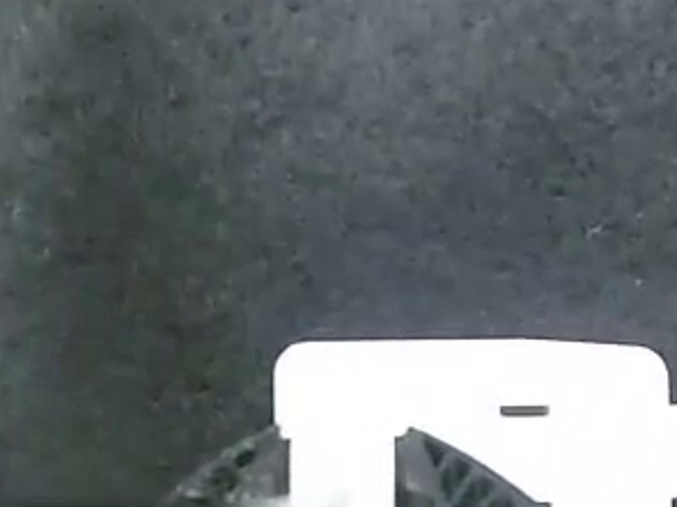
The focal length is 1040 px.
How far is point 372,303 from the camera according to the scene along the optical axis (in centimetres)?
14.0

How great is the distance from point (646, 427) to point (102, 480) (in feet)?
0.238

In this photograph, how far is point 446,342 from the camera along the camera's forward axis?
0.135 meters

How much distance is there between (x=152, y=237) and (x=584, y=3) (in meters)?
0.066

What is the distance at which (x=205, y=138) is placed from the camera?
0.469ft

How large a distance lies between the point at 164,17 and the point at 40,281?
3.9 cm

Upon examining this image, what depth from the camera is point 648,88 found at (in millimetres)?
139

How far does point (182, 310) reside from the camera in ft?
0.467

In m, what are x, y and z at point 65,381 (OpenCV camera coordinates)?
(-0.037, 0.017, 0.143)

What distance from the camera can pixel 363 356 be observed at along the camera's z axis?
0.130 meters

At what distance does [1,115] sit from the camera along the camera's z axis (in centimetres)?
14.5

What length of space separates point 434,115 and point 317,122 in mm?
16

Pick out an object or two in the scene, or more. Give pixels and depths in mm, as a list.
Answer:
- white socket block (506, 425): 128 mm

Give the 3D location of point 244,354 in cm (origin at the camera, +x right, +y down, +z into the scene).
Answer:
(-1.3, 1.4, 14.1)

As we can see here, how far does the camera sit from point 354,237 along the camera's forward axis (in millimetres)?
141
